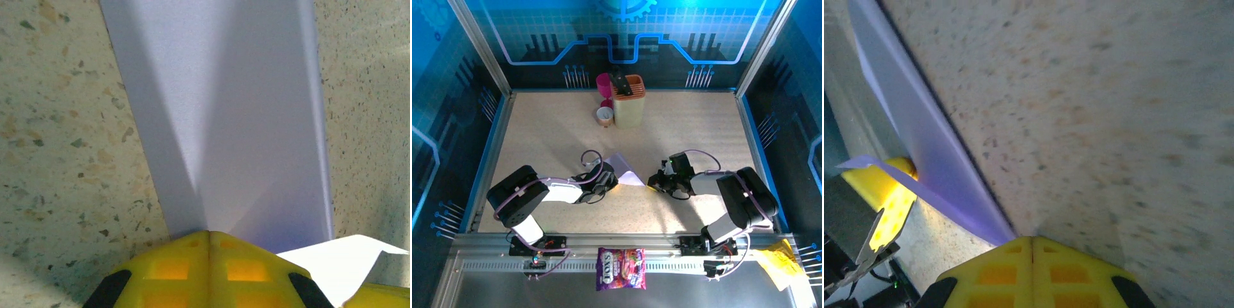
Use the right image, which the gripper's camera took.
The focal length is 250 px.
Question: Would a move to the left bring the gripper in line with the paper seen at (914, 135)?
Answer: Yes.

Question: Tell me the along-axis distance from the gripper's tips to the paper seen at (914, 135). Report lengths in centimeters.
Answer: 8.1 cm.

